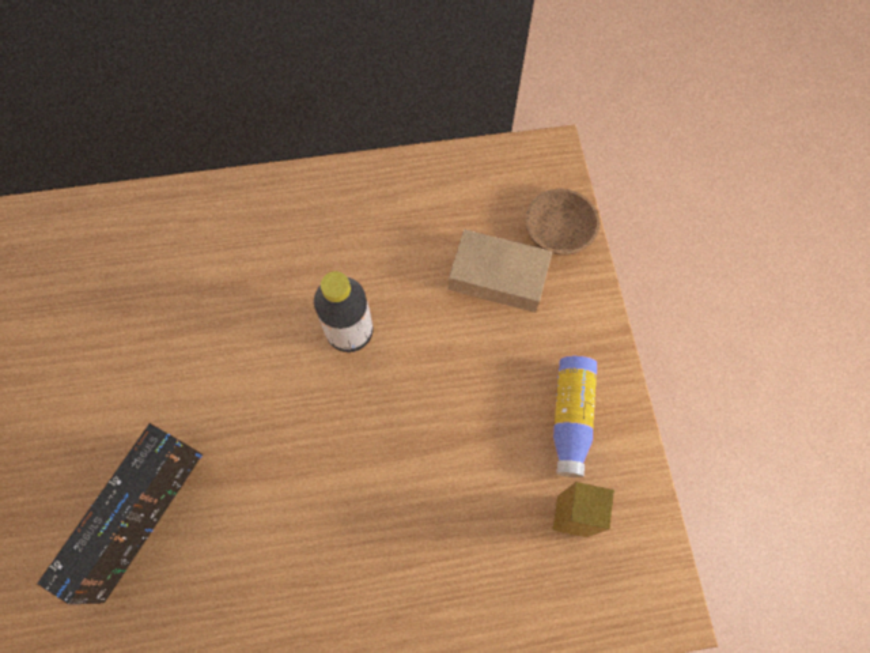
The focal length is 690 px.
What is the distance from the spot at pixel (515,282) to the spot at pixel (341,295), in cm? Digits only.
23
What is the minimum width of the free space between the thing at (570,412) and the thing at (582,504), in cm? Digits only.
2
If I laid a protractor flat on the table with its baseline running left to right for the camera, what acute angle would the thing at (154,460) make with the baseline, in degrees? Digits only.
62
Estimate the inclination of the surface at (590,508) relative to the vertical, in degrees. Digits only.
90
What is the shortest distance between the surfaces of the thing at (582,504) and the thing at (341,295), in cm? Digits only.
29
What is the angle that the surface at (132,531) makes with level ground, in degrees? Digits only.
90
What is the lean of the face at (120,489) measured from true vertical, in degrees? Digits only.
90
